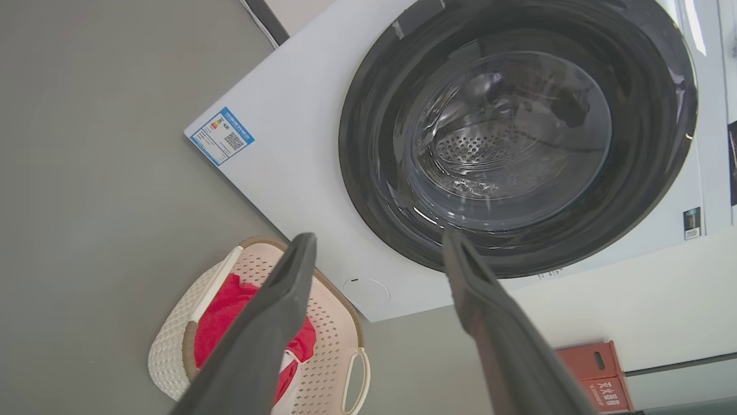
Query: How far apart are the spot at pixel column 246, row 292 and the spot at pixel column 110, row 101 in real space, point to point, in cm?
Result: 38.5 centimetres
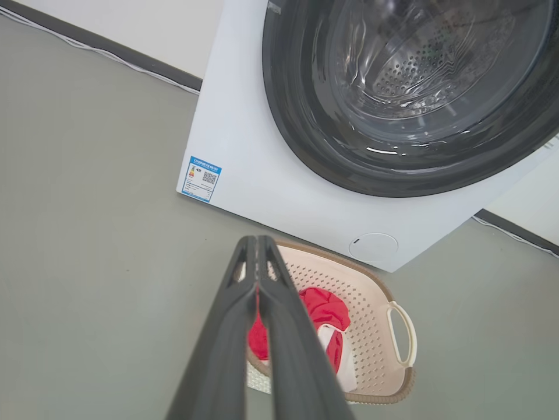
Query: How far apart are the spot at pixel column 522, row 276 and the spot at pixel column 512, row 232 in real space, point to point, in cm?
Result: 23.9 centimetres
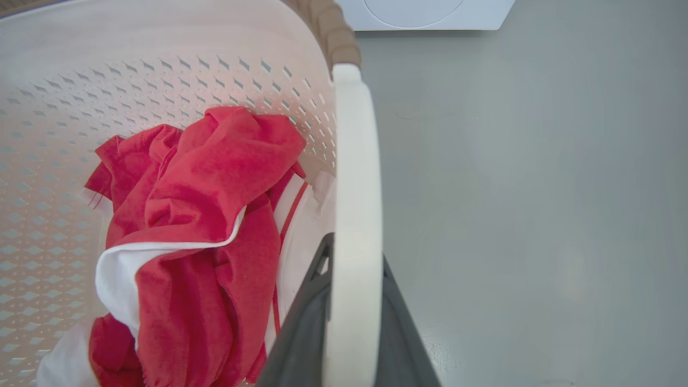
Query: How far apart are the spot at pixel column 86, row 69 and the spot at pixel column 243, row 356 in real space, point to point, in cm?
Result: 17.8 centimetres
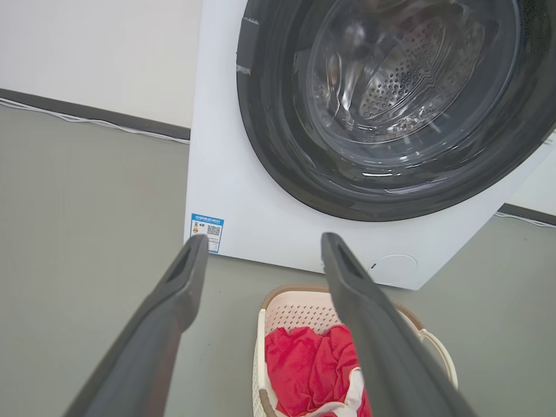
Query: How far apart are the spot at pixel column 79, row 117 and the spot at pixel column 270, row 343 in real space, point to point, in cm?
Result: 103.3 centimetres
